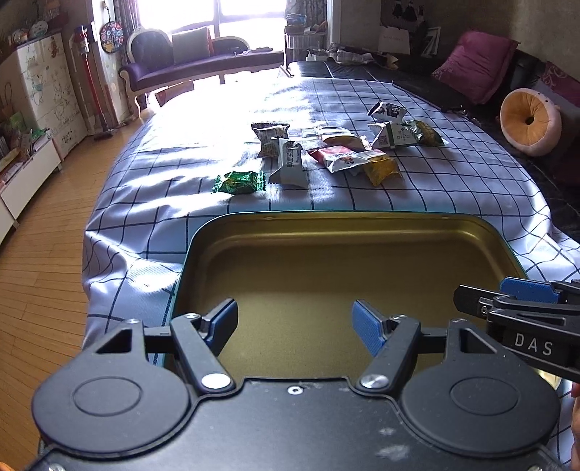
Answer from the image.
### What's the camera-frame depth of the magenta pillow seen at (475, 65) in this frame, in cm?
125.5 cm

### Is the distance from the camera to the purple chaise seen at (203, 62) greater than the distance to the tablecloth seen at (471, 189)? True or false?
true

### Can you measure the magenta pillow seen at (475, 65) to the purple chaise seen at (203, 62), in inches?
92.2 in

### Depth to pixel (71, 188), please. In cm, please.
140.7 cm

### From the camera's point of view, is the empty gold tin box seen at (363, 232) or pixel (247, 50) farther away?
pixel (247, 50)

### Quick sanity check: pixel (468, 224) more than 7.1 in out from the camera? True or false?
true

